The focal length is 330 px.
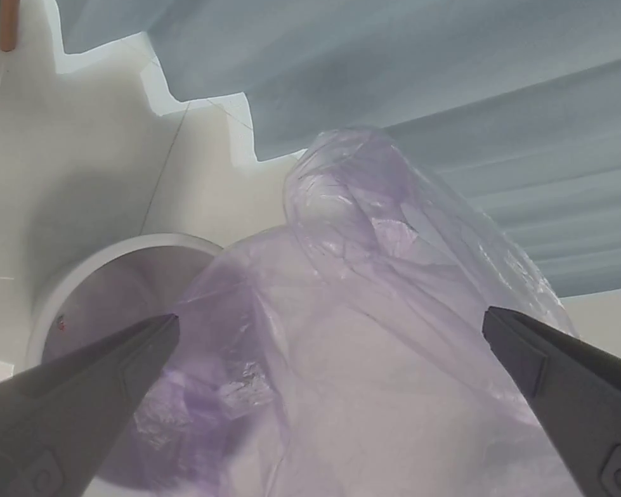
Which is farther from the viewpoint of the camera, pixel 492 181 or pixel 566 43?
pixel 492 181

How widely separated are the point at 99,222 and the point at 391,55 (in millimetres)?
473

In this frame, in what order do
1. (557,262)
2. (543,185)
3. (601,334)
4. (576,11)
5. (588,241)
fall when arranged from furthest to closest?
1. (601,334)
2. (557,262)
3. (588,241)
4. (543,185)
5. (576,11)

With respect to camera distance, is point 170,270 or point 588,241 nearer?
point 170,270

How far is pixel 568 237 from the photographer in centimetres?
85.5

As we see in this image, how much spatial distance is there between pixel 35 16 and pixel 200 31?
270 millimetres

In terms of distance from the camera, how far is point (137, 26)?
0.36 m

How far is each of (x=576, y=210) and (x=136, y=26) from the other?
1012 millimetres

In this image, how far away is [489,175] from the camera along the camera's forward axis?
629 millimetres

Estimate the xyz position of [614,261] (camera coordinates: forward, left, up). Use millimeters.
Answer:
(1029, -1191, -134)

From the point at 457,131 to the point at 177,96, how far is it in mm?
470

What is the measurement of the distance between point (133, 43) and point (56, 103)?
0.17 m

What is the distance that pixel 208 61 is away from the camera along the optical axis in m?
0.37

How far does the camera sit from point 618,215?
675 millimetres

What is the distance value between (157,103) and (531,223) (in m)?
0.93

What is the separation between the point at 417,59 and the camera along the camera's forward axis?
14.31 inches

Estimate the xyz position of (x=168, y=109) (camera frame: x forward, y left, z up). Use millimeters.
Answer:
(498, 246, 224)

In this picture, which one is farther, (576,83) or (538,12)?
(576,83)

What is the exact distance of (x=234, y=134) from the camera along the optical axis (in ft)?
1.98

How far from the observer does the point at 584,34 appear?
0.24 m

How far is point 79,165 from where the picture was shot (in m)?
0.40

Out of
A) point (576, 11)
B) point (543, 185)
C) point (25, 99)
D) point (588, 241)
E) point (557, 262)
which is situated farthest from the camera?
point (557, 262)

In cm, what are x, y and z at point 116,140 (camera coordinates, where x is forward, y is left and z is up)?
(43.8, 29.7, 14.8)
